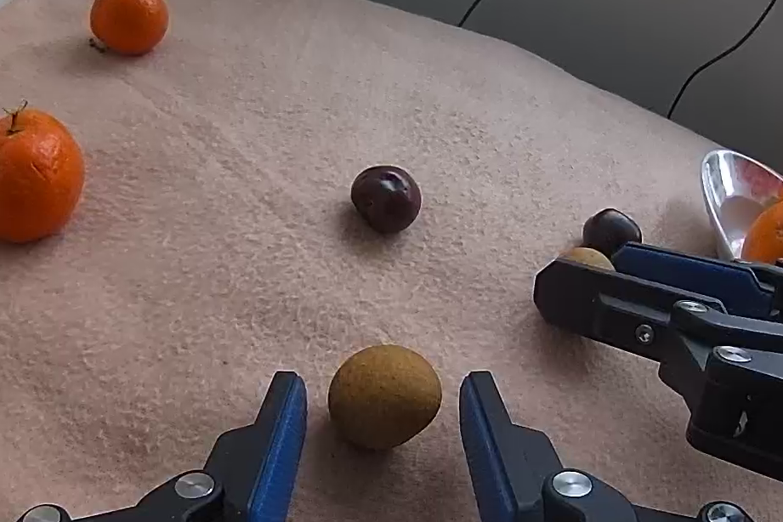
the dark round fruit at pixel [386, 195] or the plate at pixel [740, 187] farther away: The plate
